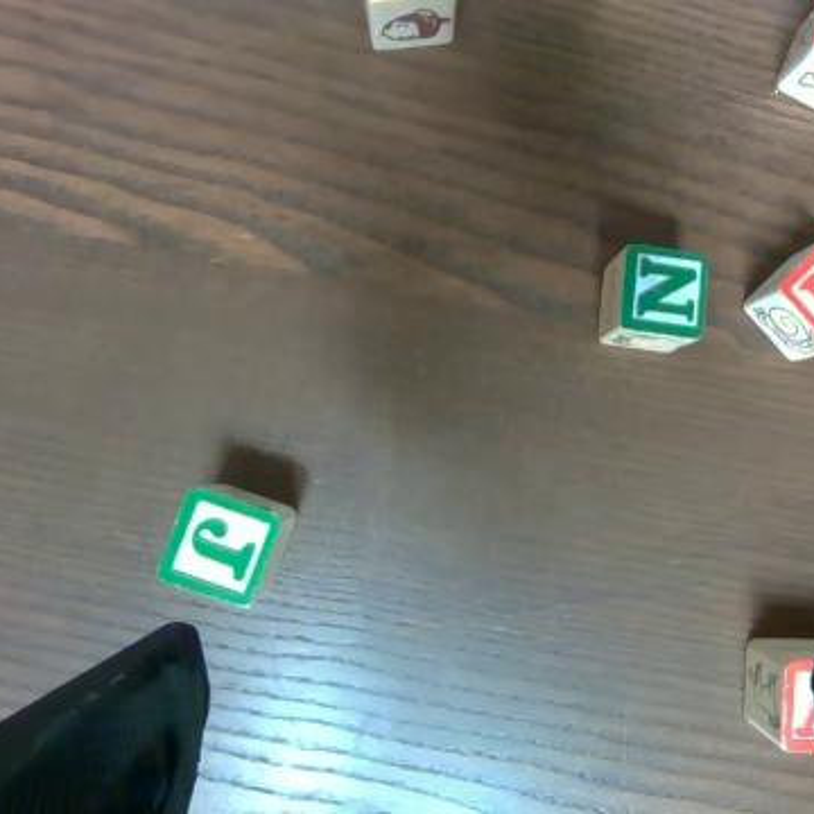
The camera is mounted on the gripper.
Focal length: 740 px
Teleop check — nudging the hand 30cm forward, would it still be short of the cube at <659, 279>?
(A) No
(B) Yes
(A) No
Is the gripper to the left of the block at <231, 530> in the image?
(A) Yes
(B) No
(B) No
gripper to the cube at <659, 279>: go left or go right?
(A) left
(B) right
(B) right
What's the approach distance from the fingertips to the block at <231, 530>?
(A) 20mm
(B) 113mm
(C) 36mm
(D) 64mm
(B) 113mm
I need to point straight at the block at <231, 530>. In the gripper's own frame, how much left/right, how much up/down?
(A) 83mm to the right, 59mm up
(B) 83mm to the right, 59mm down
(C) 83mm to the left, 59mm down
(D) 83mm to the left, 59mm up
(C) 83mm to the left, 59mm down
